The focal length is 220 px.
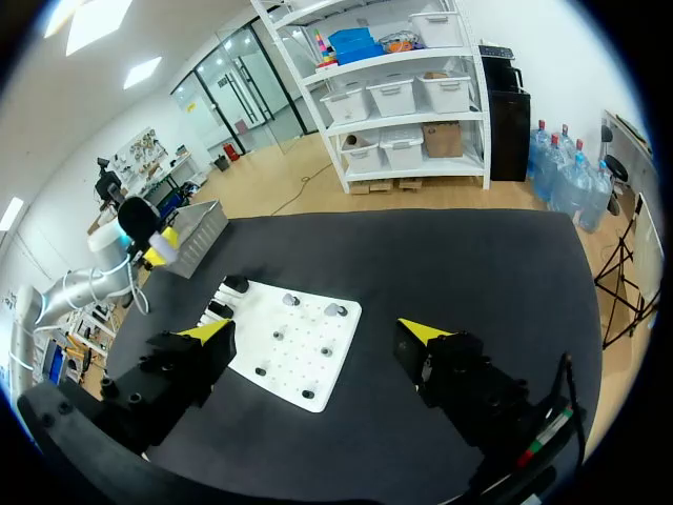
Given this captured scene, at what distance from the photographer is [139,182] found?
3168 millimetres

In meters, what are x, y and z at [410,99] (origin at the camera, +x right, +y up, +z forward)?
(0.540, 0.893, 1.069)

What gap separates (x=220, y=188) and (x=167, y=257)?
357.4 centimetres

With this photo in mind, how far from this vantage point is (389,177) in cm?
157.4

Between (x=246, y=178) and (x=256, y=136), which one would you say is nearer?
(x=246, y=178)

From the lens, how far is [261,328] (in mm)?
322

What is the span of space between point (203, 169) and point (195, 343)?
17.807ft

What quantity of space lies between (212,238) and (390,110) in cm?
128.1

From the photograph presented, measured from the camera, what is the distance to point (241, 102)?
3.376 metres

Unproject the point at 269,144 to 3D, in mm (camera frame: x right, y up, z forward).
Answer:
(-1046, 2001, 4026)

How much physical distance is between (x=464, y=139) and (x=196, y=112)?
505.5 cm

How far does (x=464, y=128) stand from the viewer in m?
1.432

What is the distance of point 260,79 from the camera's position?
2778 millimetres

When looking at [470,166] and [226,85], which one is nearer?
[470,166]

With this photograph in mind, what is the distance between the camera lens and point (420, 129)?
1340 millimetres

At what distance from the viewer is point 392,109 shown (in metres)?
1.176

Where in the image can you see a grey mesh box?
[197, 233]

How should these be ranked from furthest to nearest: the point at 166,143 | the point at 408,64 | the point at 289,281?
the point at 166,143 > the point at 408,64 > the point at 289,281
